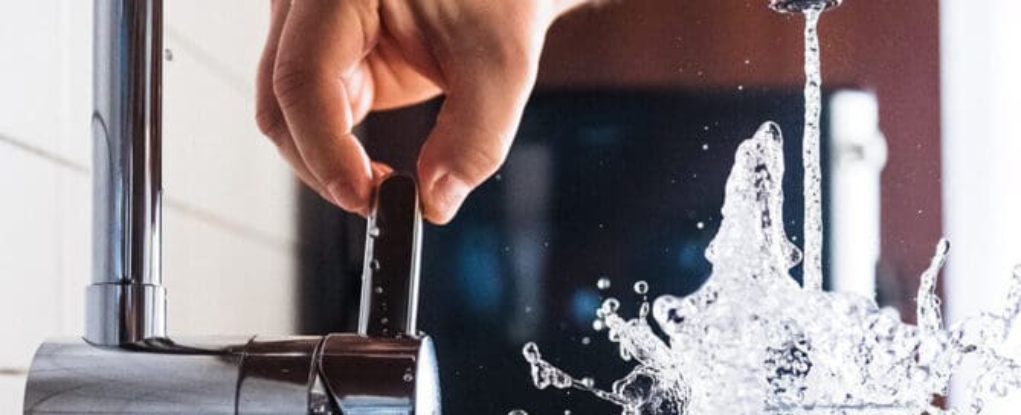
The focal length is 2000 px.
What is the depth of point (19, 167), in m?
0.836
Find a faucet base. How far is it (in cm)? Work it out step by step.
Pixel: (124, 313)
Opposite edges: (86, 318), (165, 308)
Size in pixels = √((165 - 86)² + (318 - 308)²) = 80 px
Physical size ≈ 3.0 cm
Distance from the camera = focal length · physical size / size in pixels = 2000 · 3.0 / 80 = 75.0 cm
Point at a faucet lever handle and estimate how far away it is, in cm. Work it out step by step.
Pixel: (391, 260)
Opposite edges: (385, 336), (400, 173)
Size in pixels = √((400 - 385)² + (336 - 173)²) = 164 px
Physical size ≈ 6.2 cm
Distance from the camera = focal length · physical size / size in pixels = 2000 · 6.2 / 164 = 75.6 cm
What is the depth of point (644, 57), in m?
1.083
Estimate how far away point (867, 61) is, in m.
1.082
